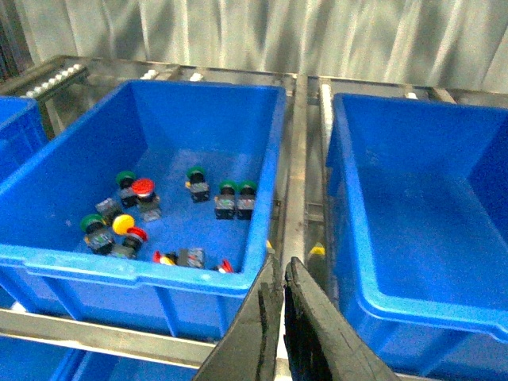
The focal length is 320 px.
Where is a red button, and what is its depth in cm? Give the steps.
Pixel: (141, 186)
Edges: (131, 188), (154, 185)
Size in pixels = √((154 - 131)² + (188 - 185)²) = 23 px
Actual size ≈ 4.3 cm
Depth = focal length × actual size / size in pixels = 320 × 4.3 / 23 = 59.8 cm
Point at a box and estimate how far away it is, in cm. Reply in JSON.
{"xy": [418, 178], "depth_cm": 73.0}
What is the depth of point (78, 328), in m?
0.415
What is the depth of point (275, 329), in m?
0.070
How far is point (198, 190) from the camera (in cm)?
63.2
